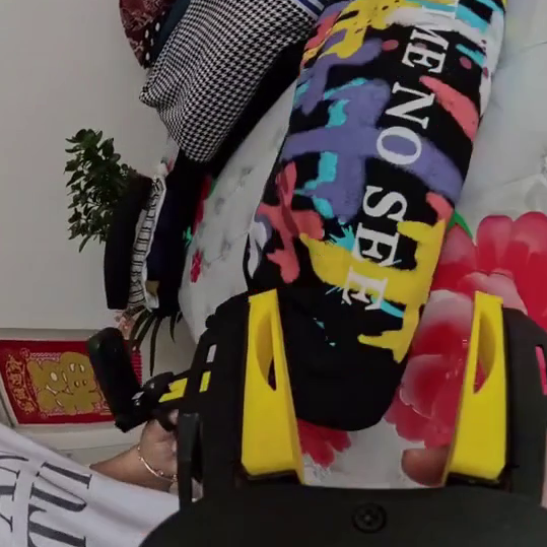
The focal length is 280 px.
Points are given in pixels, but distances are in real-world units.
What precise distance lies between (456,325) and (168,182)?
66.8cm

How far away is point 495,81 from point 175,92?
0.537 m

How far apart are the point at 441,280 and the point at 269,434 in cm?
14.6

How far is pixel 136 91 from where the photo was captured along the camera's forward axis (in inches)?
42.79

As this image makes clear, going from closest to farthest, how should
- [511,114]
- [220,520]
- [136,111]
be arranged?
[220,520] → [511,114] → [136,111]

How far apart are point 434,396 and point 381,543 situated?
14.5 cm

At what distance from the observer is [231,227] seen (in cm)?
47.5

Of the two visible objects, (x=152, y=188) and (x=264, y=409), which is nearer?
(x=264, y=409)

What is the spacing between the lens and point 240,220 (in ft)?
1.483

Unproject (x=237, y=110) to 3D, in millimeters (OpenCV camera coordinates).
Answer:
(-71, -267, 439)

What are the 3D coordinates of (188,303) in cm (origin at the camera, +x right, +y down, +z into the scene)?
(-19.8, 6.6, 65.3)

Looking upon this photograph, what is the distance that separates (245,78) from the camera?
38.9cm

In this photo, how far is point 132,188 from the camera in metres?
0.616

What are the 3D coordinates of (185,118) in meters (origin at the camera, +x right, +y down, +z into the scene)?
(-0.164, -0.262, 0.453)

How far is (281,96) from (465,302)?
408 millimetres

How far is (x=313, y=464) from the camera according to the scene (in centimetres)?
23.8

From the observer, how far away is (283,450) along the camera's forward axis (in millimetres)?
62

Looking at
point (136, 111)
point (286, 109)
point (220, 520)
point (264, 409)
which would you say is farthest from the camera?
point (136, 111)

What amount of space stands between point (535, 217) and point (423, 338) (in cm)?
10.3

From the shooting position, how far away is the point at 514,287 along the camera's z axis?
117mm

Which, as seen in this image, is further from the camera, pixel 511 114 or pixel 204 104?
pixel 204 104

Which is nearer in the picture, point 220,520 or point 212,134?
point 220,520

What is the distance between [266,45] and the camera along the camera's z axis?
0.344 meters
